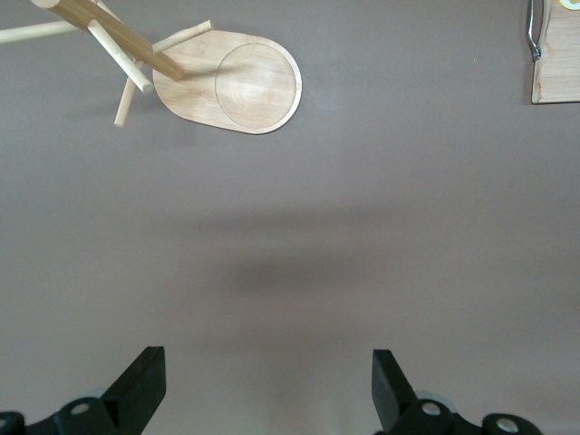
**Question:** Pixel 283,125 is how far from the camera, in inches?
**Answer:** 20.8 in

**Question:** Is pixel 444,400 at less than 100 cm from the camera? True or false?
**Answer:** true

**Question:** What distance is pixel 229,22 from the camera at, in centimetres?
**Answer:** 49.9 cm

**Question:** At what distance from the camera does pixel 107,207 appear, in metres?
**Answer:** 0.559 m

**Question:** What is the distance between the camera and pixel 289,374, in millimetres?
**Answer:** 634 mm

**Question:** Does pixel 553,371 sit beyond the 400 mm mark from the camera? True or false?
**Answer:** true

